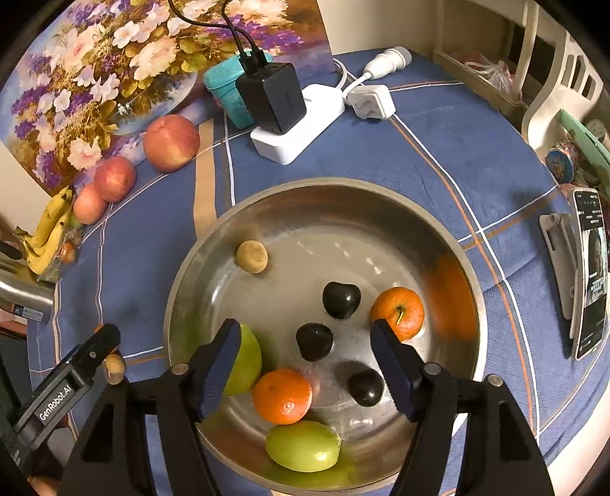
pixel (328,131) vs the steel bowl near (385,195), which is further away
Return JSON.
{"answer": "pixel (328,131)"}
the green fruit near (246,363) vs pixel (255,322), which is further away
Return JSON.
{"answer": "pixel (255,322)"}
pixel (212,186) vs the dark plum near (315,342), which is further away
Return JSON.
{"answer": "pixel (212,186)"}
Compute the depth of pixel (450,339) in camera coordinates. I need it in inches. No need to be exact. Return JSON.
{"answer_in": 5}
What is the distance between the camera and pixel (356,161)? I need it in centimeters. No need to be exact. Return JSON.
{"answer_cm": 21}
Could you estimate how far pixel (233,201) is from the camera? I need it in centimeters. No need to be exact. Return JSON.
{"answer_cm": 21}
